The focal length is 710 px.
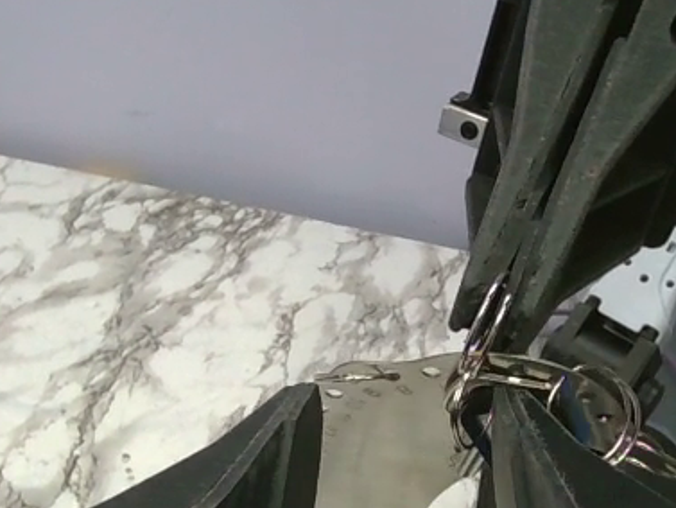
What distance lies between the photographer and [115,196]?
85.6cm

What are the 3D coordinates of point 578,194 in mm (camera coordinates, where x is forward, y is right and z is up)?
(143, 50, 12)

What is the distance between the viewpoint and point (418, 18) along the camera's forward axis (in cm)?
71.3

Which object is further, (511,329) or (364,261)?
(364,261)

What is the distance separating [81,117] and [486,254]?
2.713ft

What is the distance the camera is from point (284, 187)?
863mm

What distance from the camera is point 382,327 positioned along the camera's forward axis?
693 mm

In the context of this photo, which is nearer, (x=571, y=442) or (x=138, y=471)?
(x=571, y=442)

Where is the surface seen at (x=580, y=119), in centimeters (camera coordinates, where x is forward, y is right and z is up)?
(15.3, 5.4, 3.0)

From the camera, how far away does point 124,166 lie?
910 millimetres

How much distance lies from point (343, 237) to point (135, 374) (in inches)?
11.32

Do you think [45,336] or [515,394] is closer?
[515,394]

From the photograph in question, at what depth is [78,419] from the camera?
58.6 centimetres

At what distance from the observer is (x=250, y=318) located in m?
0.694

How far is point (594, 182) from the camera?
0.143 metres

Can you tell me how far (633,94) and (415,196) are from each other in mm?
676

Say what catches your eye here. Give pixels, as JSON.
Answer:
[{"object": "keyring", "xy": [477, 381]}]

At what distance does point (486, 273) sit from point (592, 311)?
379 millimetres
